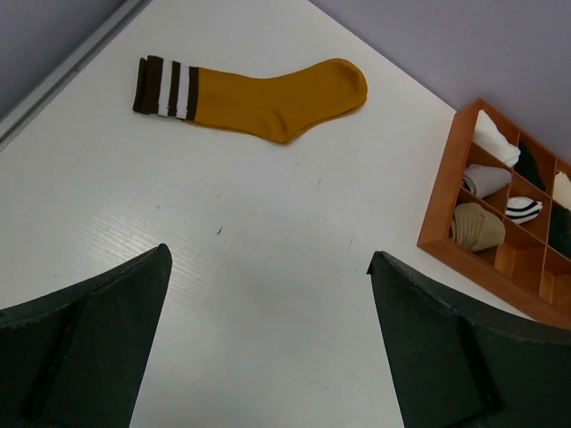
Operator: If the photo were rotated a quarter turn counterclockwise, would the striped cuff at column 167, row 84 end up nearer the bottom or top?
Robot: bottom
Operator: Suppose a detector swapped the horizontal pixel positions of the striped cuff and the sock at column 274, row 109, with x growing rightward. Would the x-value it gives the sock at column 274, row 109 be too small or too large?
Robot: too small
